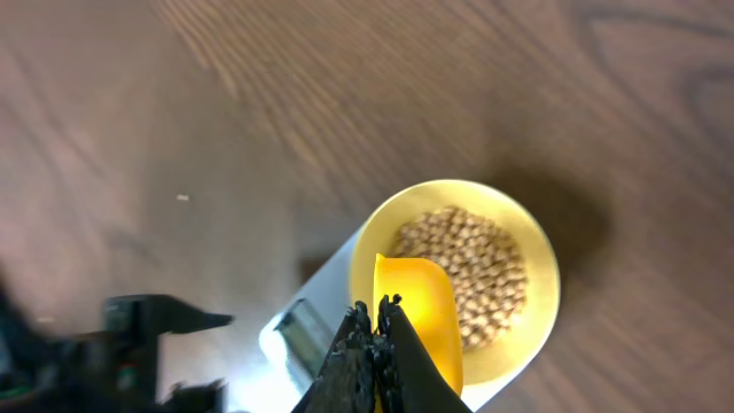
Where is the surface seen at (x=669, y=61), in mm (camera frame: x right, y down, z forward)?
(224, -105, 270)

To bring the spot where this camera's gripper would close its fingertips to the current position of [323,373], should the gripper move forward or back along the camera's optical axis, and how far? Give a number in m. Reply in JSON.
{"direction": "back", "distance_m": 0.030}

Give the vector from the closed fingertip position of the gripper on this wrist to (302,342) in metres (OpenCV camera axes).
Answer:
(-0.051, 0.081, 0.218)

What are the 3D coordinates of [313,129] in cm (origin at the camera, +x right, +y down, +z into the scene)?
(-4.8, -7.3, 35.9)

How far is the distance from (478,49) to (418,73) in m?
0.055

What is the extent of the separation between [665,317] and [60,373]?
37.0cm

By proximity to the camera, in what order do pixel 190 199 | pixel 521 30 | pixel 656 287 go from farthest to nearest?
pixel 190 199
pixel 521 30
pixel 656 287

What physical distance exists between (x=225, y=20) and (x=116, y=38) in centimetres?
17.1

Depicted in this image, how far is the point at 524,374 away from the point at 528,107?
20.5cm

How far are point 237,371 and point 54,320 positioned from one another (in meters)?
0.265

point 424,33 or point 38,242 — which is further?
point 38,242

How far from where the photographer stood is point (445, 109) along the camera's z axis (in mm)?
320

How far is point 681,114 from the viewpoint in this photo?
0.263 meters

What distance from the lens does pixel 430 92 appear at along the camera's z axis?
326 mm

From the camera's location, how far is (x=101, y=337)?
7.56 inches

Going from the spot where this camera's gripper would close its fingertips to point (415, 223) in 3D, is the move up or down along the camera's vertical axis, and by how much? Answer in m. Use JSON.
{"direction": "up", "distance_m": 0.022}

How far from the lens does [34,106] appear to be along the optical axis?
507 millimetres

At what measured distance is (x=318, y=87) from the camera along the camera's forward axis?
1.194ft

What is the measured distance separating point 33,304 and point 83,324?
9.0 cm

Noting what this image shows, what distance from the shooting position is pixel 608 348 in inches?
10.14

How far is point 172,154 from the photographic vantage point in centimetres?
41.3

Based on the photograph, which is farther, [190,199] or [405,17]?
[190,199]

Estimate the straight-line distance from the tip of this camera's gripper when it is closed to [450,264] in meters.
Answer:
0.165

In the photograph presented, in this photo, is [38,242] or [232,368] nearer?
[232,368]

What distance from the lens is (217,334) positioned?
0.363m

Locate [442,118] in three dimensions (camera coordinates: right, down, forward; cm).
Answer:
(6.8, -7.4, 31.9)

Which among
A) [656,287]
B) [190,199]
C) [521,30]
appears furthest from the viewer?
[190,199]
